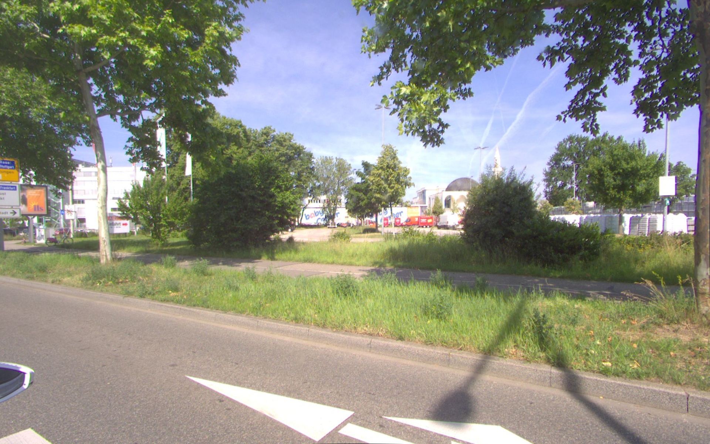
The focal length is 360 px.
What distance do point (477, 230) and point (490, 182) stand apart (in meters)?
1.90

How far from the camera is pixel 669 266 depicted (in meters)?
9.66

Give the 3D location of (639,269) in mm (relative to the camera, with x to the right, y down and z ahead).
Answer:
(7945, 1082, 10155)

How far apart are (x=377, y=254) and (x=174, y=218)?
16.0m

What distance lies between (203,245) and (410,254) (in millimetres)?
12789

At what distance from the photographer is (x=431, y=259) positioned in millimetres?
13741

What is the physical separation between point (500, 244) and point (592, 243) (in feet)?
9.71

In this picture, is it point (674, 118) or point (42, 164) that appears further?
point (42, 164)

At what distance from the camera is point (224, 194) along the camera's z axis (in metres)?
17.6

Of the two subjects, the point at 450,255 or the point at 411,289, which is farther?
the point at 450,255

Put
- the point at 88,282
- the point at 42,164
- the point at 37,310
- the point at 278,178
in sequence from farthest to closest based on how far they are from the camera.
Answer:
the point at 42,164, the point at 278,178, the point at 88,282, the point at 37,310

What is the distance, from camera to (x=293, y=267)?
44.7 feet

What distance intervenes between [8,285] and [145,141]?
277 inches

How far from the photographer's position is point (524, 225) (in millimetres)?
12752

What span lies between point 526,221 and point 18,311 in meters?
13.3

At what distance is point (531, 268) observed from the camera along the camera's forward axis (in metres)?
11.1

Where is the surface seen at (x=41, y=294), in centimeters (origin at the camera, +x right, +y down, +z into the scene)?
(-766, 154, 886)

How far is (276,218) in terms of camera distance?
20419 millimetres

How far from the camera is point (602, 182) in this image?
93.0 ft

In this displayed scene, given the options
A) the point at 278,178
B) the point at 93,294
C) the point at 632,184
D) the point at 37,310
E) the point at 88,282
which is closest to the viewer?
the point at 37,310

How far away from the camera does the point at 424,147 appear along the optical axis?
23.0ft

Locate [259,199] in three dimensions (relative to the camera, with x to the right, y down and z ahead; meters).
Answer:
(-5.12, -1.52, 19.30)

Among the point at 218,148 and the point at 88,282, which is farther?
the point at 218,148
